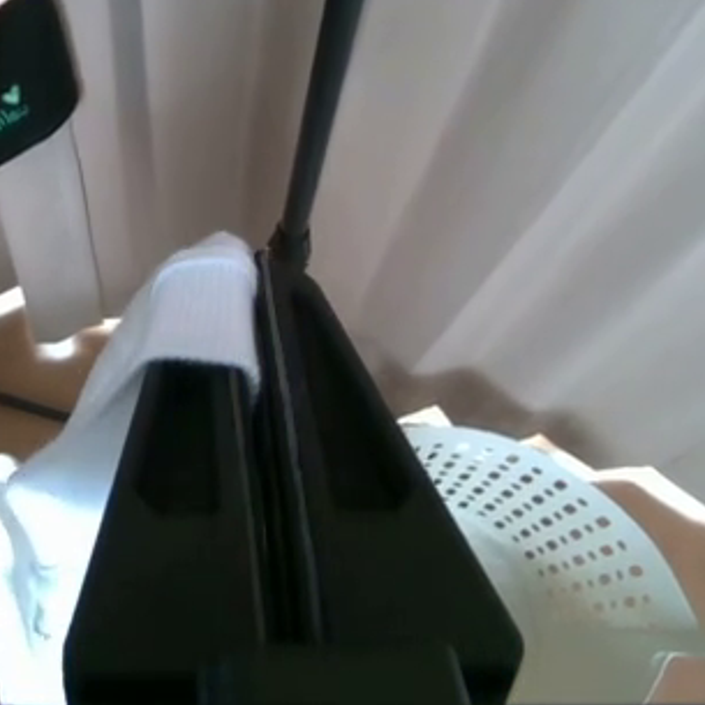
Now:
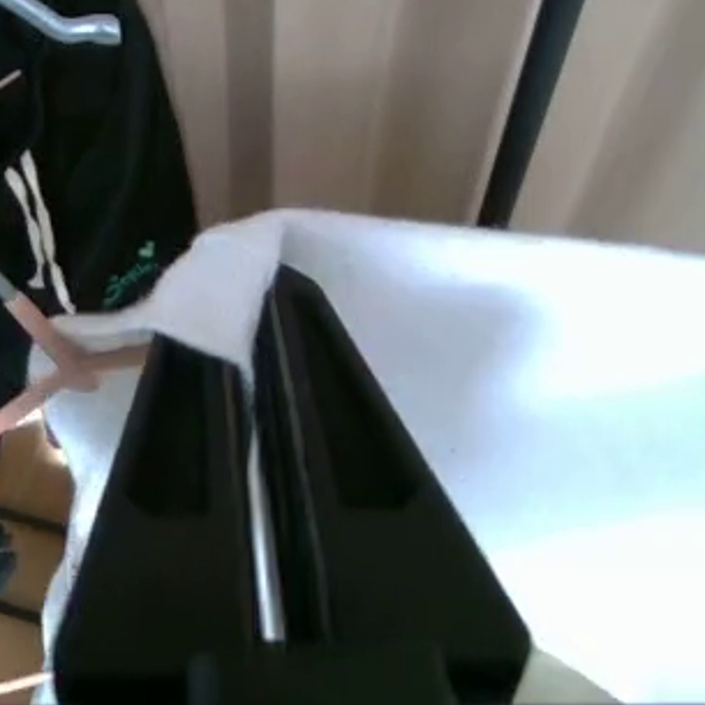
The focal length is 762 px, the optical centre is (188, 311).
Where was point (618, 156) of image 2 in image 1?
[516, 18]
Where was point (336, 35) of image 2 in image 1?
out of view
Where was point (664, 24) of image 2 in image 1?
out of view
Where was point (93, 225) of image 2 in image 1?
out of view
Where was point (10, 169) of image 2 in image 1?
out of view
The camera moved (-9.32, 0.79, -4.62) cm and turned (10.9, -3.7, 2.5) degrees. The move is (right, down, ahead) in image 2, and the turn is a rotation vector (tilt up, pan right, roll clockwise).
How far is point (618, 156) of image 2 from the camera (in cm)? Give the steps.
In image 1: (516, 18)
Lens distortion: small
With the camera's turn undone = (516, 18) rotated by (-10.9, 3.7, -2.5) degrees = (546, 154)
Disparity in x = 546 - 618 = -72 px
Pixels from centre = 546 - 188 = 358 px
Depth = (focal length × move right - pixels from centre × move ahead) / disparity = (762 × (-9.32) - 358 × (-4.62)) / (-72) = (-7101.84 - (-1653.96)) / (-72) = -5447.88 / (-72) = 75.7 cm
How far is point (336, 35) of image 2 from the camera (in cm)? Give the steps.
In image 1: out of view, so can't triangulate
Depth by eye ≈ 69.6 cm
